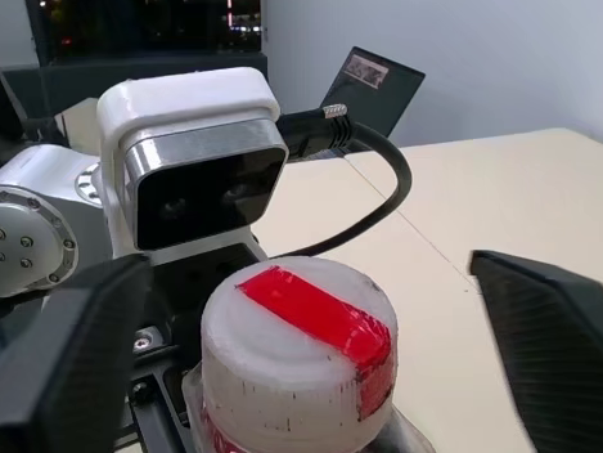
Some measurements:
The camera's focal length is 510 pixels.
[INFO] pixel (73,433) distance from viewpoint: 0.062 meters
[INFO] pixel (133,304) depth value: 0.086 meters
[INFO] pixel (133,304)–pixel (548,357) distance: 0.067 meters
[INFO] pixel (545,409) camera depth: 0.081 meters
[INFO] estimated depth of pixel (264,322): 0.091 meters
